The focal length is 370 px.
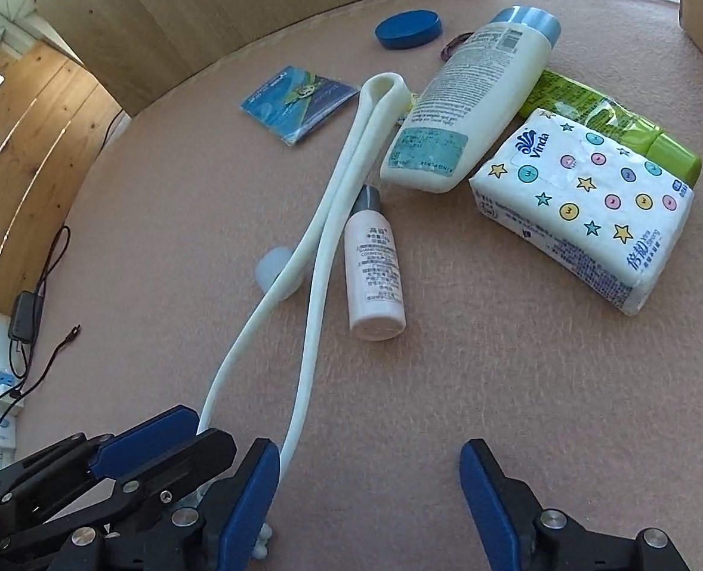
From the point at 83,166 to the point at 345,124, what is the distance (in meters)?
0.548

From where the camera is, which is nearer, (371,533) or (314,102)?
(371,533)

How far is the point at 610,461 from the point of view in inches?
3.50

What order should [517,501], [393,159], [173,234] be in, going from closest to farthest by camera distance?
[517,501] < [393,159] < [173,234]

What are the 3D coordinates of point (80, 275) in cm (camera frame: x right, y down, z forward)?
(-29.9, -2.6, 32.9)

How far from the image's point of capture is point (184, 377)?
186mm

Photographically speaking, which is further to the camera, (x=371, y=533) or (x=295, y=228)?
(x=295, y=228)

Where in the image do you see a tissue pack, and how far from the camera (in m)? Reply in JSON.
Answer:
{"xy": [587, 205], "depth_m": 0.101}

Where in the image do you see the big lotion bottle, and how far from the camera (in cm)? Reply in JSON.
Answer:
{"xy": [462, 110], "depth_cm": 13.0}

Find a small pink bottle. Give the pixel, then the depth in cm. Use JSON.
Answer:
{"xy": [373, 265], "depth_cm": 13.8}

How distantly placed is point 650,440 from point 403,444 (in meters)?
0.091

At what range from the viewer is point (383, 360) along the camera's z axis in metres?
0.140

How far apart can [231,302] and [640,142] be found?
0.683ft

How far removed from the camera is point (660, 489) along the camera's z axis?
76 mm

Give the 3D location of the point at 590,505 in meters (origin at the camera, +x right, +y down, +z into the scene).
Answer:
(0.079, 0.068, 0.085)

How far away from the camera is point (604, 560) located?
0.159 feet

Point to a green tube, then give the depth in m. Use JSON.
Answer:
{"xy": [605, 110], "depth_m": 0.126}

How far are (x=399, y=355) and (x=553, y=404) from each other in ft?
0.198

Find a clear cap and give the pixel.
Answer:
(277, 268)

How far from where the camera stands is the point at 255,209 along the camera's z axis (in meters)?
0.214

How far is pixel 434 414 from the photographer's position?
0.403 ft

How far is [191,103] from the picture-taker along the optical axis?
366mm
